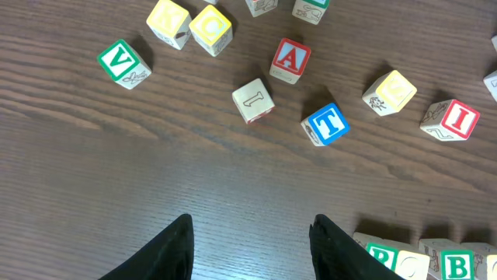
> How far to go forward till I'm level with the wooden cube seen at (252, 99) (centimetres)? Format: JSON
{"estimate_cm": 15.3}
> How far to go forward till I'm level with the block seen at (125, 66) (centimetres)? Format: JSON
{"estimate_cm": 16.5}
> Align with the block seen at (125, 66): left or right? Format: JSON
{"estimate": "left"}
